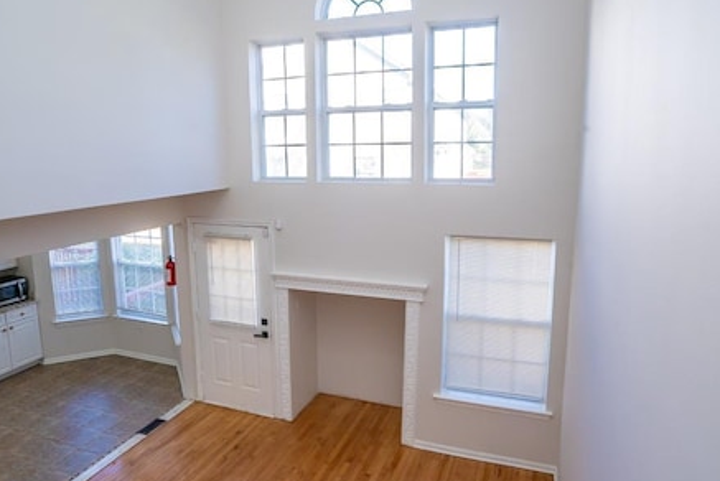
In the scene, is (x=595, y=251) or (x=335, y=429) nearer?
(x=595, y=251)

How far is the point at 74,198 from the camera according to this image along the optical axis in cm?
360

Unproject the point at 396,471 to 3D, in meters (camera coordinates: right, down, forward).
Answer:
(0.35, 2.25, 4.73)

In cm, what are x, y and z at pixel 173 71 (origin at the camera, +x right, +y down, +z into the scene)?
(-180, -163, 450)

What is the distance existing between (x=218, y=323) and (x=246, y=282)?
2.27 ft

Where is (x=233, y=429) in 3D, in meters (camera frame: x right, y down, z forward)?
(-1.46, 2.15, 5.49)

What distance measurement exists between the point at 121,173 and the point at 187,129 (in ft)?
3.11

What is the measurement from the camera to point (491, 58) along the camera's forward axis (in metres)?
4.37

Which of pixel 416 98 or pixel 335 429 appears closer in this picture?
pixel 416 98

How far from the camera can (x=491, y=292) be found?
4.66m

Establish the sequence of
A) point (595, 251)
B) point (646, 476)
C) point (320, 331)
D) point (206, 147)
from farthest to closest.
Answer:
point (320, 331) → point (206, 147) → point (595, 251) → point (646, 476)

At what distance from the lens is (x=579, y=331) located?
3335 millimetres

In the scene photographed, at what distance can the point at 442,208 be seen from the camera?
4.57m

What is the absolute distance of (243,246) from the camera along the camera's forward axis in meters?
5.51

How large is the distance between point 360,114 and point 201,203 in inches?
84.1

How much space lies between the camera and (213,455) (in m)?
5.02

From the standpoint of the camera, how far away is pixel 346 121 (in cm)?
501

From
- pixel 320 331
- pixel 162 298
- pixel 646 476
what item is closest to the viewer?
pixel 646 476

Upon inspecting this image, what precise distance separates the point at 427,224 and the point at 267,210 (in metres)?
1.80

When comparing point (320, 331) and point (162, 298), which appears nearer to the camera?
point (320, 331)

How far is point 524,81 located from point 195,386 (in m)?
5.19

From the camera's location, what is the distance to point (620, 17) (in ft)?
6.97

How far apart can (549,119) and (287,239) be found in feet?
9.43
